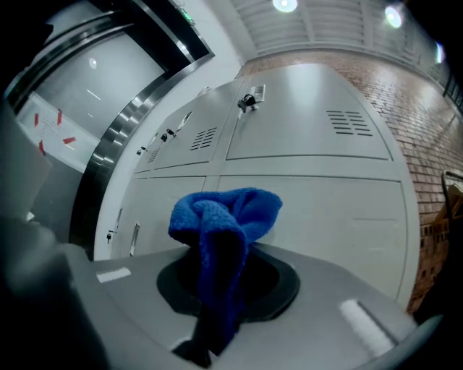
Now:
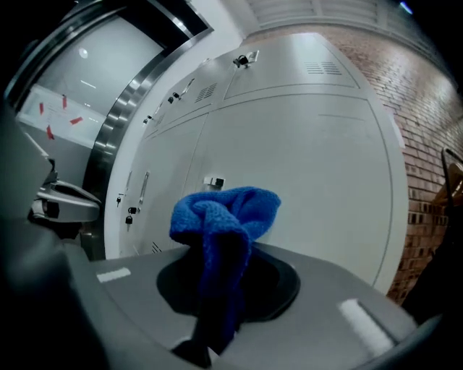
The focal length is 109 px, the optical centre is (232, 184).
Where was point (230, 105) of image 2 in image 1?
[234, 175]
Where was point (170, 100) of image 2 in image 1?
[163, 138]
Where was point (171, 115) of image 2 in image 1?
[164, 156]
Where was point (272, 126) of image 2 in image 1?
[292, 233]
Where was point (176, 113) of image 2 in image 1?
[171, 156]
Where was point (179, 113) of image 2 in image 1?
[173, 156]
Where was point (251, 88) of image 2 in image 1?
[262, 150]
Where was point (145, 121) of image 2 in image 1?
[138, 152]
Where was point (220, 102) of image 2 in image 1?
[220, 163]
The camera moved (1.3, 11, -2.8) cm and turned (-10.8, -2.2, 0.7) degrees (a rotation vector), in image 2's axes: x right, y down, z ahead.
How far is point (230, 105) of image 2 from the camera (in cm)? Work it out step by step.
Match in image 1: (234, 175)
Lens distortion: too large to triangulate
Depth ≈ 18.7 cm
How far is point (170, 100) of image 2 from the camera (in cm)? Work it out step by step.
Match in image 1: (163, 138)
Lens distortion: too large to triangulate
Depth ≈ 32.6 cm
